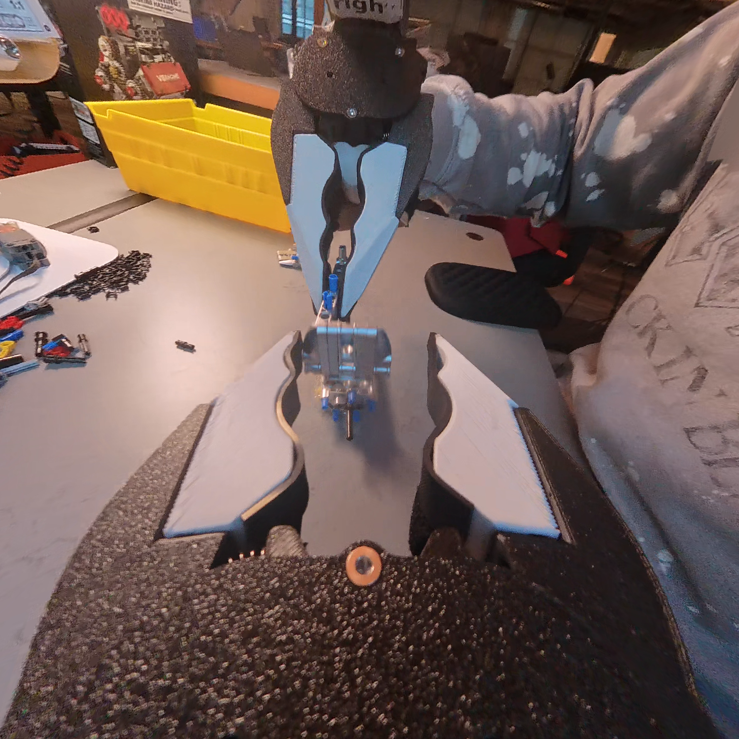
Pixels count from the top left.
From where the picture was taken, the table near column 119, row 400 is about 22.4 centimetres away.
In this image, the depth of point column 667, row 43 is roughly 412.8 centimetres.
The depth of point column 255, row 378 is 10.3 centimetres.
Seen from the camera, point column 522, row 334 lies at a depth of 38.9 centimetres.
From the look of it, point column 495, row 537 is 6.2 centimetres from the camera.
Taking depth into account, point column 255, row 378 and the table near column 119, row 400 are 18.8 centimetres apart.
From where the picture was taken, point column 232, row 179 is about 42.6 centimetres away.
Along the camera's viewing axis, point column 674, row 344 is 21.2 centimetres out.
